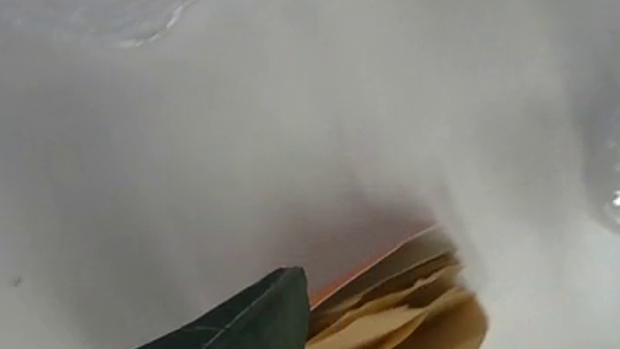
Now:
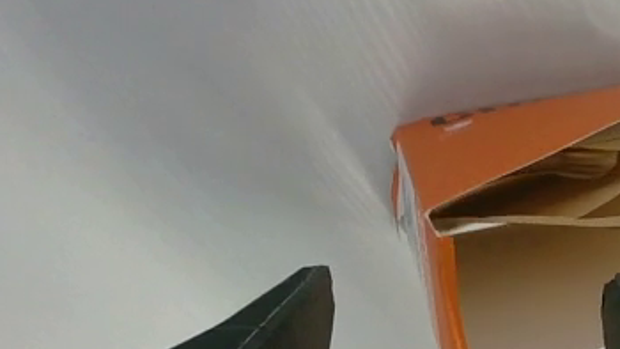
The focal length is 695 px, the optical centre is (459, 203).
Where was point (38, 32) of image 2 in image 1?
[37, 327]
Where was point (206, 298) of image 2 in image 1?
out of view
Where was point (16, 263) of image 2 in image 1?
out of view
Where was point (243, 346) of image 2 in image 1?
on the gripper
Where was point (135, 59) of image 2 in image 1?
out of view
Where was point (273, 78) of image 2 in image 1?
out of view
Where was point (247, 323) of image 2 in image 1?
on the gripper
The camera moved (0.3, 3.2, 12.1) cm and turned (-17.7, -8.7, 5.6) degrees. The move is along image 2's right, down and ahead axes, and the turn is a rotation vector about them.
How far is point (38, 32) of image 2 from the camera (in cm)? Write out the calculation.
In image 1: (37, 327)
Lens distortion: small
Corrected for the turn = (37, 327) rotated by (17.7, 8.7, -5.6) degrees = (178, 142)
Disparity in x = 178 - 38 = 140 px
Pixels from centre = 178 - 459 = -281 px
Depth = (focal length · move right - pixels from centre · move ahead) / disparity = (695 · 0.3 - (-281) · 12.1) / 140 = (208.5 - (-3400.1)) / 140 = 3608.6 / 140 = 25.8 cm
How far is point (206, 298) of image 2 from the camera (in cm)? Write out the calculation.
In image 1: out of view, so can't triangulate
Depth ≈ 31.1 cm
